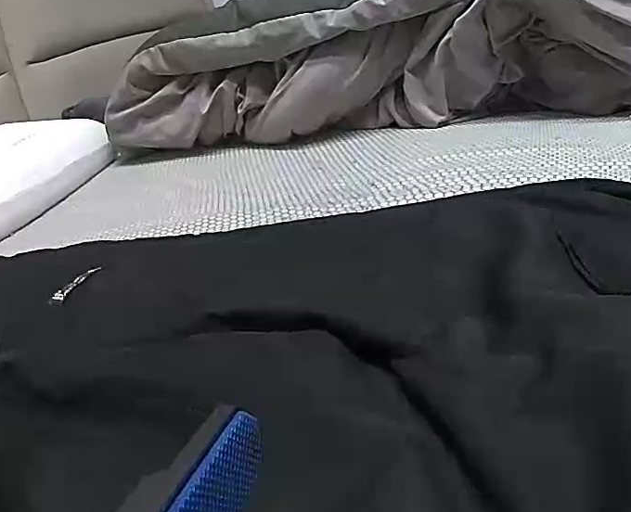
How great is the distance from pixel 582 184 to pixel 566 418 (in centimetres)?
28.5

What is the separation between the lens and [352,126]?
0.829 meters

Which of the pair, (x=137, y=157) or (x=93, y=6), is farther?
(x=93, y=6)

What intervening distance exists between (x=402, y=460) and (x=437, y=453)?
15 mm

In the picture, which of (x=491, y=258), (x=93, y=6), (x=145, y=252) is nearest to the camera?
(x=491, y=258)

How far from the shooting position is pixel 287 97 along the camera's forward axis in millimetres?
792

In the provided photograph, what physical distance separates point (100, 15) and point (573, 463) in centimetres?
162.9

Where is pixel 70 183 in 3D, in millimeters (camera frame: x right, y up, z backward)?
(-428, 116, -902)

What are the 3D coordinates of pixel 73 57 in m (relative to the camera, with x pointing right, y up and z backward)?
(-0.679, 0.503, -1.353)

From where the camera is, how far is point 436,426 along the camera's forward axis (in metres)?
0.237

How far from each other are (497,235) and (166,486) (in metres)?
0.334

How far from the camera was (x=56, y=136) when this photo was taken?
93.1 centimetres

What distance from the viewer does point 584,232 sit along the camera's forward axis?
36.7 centimetres

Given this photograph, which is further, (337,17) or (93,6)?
(93,6)

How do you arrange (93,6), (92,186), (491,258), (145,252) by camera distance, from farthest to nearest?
1. (93,6)
2. (92,186)
3. (145,252)
4. (491,258)

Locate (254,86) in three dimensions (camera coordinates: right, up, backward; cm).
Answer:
(-9.9, 24.6, -81.4)

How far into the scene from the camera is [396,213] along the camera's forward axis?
476 mm

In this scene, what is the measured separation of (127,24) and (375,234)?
1420mm

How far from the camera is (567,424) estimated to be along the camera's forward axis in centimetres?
20.2

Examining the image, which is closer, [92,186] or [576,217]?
[576,217]

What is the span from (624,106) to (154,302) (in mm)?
645

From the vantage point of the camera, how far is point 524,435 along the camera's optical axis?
0.680ft

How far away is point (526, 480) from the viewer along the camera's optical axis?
19.0cm
